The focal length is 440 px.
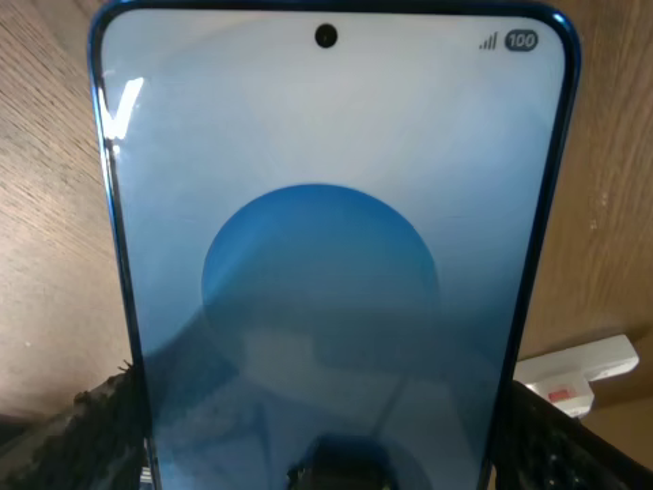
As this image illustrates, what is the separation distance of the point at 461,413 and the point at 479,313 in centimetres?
2.3

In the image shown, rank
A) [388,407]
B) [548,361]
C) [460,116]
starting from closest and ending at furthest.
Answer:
[460,116], [388,407], [548,361]

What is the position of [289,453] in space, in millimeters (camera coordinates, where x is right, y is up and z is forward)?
(-8, -43, 91)

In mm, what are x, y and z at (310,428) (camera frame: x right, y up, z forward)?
(-3, -36, 87)

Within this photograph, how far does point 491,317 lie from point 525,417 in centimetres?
2.1

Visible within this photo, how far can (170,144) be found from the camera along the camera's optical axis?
0.214 ft

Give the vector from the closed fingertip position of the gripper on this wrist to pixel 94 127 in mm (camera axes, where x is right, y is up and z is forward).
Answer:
(-81, 75, 60)

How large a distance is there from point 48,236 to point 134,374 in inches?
5.63

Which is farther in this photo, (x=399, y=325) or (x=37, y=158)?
(x=37, y=158)

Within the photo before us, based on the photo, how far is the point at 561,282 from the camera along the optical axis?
313 mm

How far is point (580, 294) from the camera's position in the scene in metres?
0.337

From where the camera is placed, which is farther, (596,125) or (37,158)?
(596,125)

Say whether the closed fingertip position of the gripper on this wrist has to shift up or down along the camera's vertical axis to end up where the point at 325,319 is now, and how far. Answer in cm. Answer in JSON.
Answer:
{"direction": "up", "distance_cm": 2.1}

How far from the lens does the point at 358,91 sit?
6.1cm

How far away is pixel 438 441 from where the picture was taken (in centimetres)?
8.9

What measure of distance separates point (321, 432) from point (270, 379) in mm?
17

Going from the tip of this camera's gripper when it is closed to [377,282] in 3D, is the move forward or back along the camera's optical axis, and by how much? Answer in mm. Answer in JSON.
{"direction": "back", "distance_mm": 22}

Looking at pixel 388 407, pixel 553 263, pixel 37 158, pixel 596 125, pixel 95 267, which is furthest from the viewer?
pixel 553 263

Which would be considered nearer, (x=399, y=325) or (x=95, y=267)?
(x=399, y=325)

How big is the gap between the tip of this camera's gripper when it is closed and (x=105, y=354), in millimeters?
257

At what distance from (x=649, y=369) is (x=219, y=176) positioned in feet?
2.249

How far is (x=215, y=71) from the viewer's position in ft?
0.199

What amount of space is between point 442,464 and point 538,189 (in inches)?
2.38

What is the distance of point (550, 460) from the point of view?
7.2cm

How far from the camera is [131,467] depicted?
0.085m

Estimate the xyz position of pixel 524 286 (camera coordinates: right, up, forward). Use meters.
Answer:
(0.033, -0.007, 0.073)

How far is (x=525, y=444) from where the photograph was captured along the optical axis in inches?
3.14
